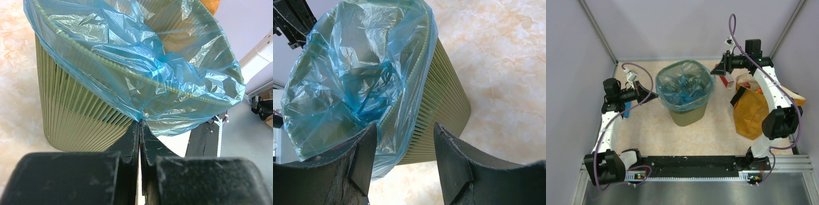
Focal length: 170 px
Q: Taking pixel (x=17, y=181) as the closer one, how much farther is pixel (x=9, y=44) (centimeters)? Roughly is fine.
A: 38 cm
Q: Let me check the distance from the bin wall at (x=73, y=115) to pixel (x=45, y=98). (Unit: centimeters) Roughly is fine.
A: 4 cm
Q: What's the camera depth reading for the bin wall at (x=73, y=115) (centimeters)? Roughly is fine.
A: 21 cm
Q: in the picture how much farther away pixel (x=235, y=25) is than pixel (x=57, y=25)
(Unit: centimeters) Roughly is fine.
A: 59 cm
Q: I'd like the distance from the camera to pixel (x=165, y=81). (Unit: centimeters) Roughly is fine.
A: 13 cm
